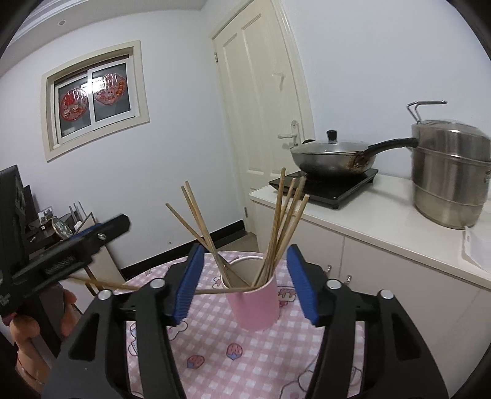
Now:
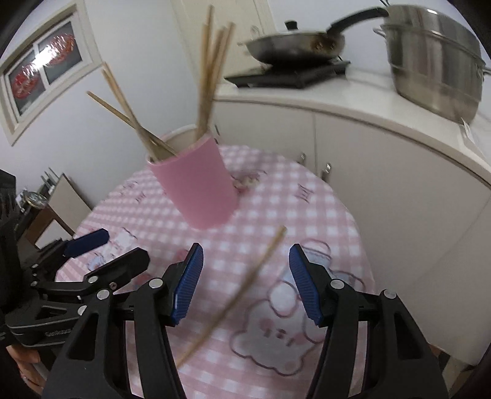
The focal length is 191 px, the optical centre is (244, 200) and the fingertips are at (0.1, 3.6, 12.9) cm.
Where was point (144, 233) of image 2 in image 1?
[197, 323]
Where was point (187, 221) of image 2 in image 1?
[237, 322]
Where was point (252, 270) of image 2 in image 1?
[287, 363]
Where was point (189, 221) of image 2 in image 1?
[240, 323]
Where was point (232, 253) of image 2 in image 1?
[273, 350]
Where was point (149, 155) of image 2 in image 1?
[221, 276]
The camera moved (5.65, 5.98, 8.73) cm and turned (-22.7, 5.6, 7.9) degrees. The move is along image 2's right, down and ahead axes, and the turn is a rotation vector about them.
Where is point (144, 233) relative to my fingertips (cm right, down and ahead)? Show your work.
Match in image 1: (197, 323)
Lens distortion: too large to triangulate
Depth ≈ 26.0 cm
Right of the camera ≈ -15.3 cm
Down from the camera ≈ 5.1 cm
Offset = (right, down, depth) - fingertips = (-15.3, 5.1, 26.0) - (0.1, 3.6, 12.9) = (-15.4, 1.5, 13.1) cm
Between the fingers? no
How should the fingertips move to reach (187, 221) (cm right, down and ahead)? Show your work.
Match in image 1: (237, 322)
Lens distortion: too large to triangulate
Depth ≈ 24.1 cm
Right of the camera ≈ -7.6 cm
Down from the camera ≈ 2.8 cm
Offset = (right, down, depth) - fingertips = (-7.6, 2.8, 24.1) - (0.1, 3.6, 12.9) = (-7.7, -0.8, 11.2) cm
Between the fingers? no
